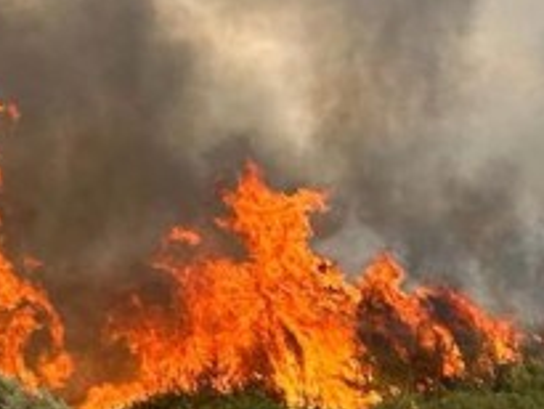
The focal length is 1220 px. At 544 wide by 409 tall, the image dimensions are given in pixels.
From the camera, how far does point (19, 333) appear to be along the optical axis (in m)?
43.8

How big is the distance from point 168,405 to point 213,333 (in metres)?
5.88

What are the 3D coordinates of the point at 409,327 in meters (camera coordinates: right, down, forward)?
(5.95, 5.44, 54.42)

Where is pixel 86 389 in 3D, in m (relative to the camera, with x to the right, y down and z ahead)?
(-7.48, 7.45, 48.46)

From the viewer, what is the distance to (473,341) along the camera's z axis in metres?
54.6

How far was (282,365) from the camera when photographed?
49695 millimetres

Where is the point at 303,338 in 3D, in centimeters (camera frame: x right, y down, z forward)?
(127, 557, 5087)

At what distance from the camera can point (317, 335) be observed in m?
51.2

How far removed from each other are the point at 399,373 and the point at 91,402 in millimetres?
12704

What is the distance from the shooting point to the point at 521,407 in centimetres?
3737

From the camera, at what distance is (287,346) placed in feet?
165

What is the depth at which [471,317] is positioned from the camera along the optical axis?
2237 inches

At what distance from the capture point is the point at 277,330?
166ft

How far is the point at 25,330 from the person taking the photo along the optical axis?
145 ft
